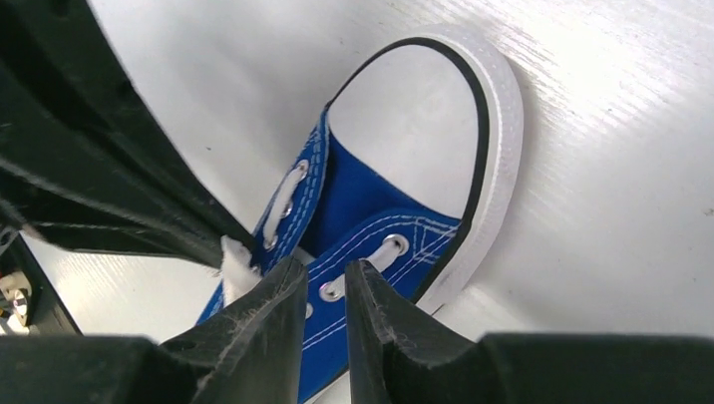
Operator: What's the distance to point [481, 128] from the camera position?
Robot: Around 0.145 meters.
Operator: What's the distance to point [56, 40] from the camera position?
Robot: Around 0.115 meters.
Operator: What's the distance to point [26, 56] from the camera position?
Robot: Around 0.114 meters.
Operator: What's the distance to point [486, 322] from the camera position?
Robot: Around 0.187 meters.
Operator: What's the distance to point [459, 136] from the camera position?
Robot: Around 0.148 meters.
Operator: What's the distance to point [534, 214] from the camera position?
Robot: Around 0.173 meters.
